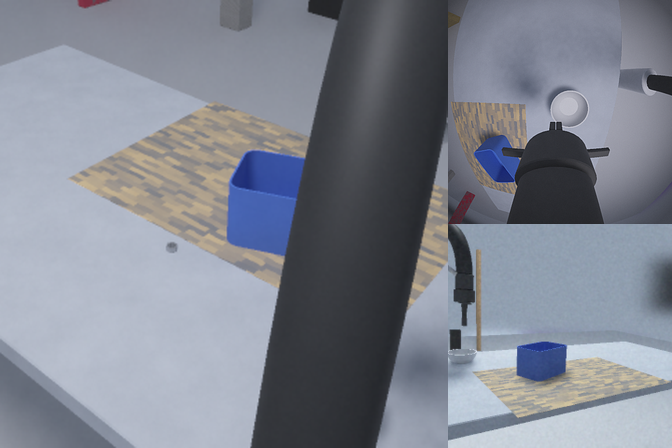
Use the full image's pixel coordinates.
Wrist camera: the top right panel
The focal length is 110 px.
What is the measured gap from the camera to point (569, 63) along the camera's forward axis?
26.3 centimetres

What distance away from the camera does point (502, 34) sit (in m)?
0.23

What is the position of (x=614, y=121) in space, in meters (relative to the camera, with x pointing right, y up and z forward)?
(0.546, -0.095, 1.012)

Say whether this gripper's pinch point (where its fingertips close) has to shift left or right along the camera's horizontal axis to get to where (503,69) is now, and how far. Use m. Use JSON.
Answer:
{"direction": "left", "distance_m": 0.148}

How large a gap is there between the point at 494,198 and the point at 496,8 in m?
0.96

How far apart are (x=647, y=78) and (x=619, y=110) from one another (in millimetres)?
791

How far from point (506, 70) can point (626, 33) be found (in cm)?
114.7

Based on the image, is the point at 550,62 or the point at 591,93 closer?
the point at 550,62

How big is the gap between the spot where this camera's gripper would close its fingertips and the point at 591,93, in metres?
0.16

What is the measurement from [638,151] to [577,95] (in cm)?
147.0

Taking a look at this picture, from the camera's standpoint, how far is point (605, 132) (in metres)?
0.33

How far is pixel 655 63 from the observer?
82.8 centimetres

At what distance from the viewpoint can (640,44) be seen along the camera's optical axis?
0.77 meters

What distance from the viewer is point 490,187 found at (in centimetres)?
42.1

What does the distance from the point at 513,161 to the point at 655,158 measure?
6.960 feet

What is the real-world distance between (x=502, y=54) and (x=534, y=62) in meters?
0.10

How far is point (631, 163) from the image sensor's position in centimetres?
122.8

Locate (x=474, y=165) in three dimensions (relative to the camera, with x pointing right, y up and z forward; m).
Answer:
(-0.400, -0.253, 0.368)

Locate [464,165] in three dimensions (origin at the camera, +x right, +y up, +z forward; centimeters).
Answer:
(-159.6, -92.2, 120.7)

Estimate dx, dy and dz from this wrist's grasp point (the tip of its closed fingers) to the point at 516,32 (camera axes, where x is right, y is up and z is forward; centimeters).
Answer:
(-11.0, 23.8, 5.4)

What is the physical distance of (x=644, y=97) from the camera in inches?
37.20

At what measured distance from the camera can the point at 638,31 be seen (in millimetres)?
723
